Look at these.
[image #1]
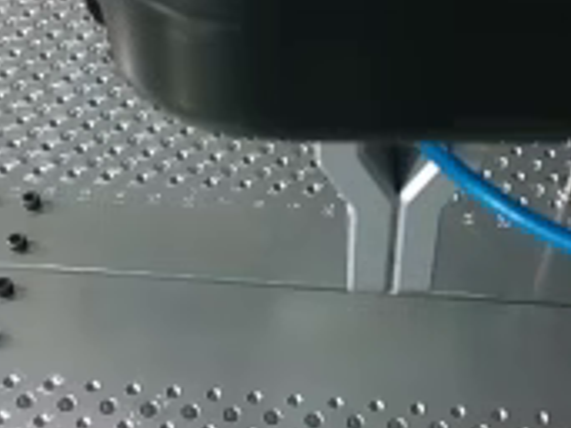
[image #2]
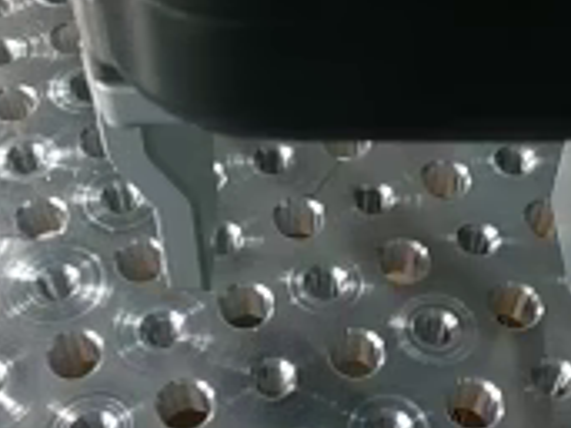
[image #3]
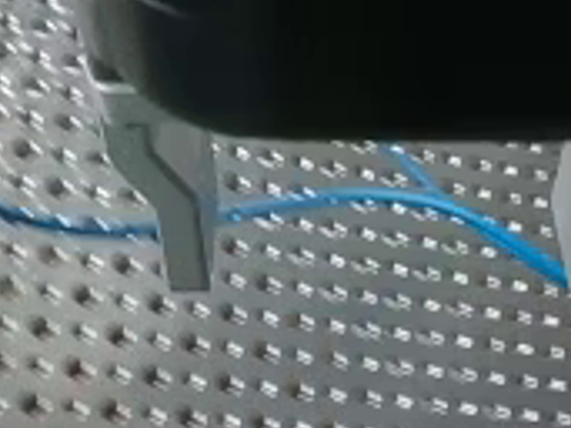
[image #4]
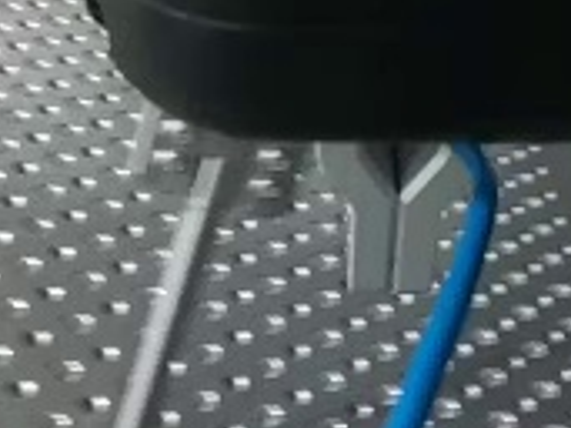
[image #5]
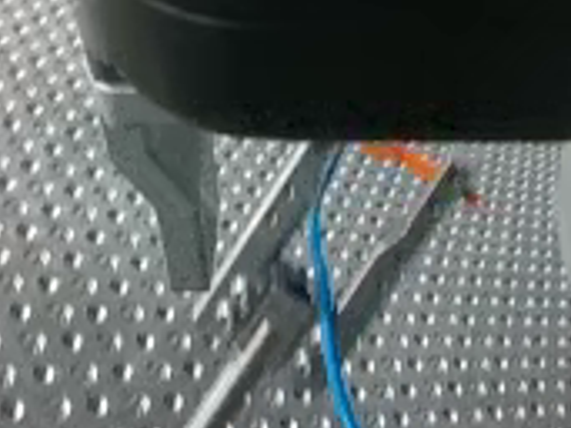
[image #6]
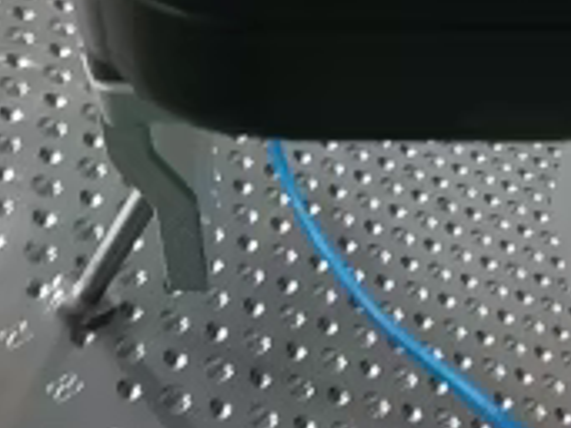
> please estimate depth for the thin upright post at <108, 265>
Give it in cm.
28.5 cm.
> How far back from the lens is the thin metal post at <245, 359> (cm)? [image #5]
21.6 cm.
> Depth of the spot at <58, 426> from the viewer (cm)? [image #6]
26.7 cm.
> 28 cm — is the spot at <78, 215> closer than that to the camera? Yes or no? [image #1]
No.
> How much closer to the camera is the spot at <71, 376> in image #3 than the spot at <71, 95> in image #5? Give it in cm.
9.6 cm.
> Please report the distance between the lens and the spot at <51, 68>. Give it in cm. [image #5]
48.9 cm.
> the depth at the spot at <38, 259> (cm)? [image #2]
17.4 cm.
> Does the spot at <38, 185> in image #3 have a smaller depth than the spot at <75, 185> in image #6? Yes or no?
No.
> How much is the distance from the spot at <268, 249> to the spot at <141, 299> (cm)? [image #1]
7.4 cm.
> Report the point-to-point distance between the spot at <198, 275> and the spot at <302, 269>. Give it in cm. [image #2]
2.1 cm.
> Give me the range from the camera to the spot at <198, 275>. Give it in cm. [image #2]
16.1 cm.
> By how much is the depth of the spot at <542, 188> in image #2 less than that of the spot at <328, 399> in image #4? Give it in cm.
13.1 cm.
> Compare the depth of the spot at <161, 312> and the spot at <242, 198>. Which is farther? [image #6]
The spot at <242, 198>.
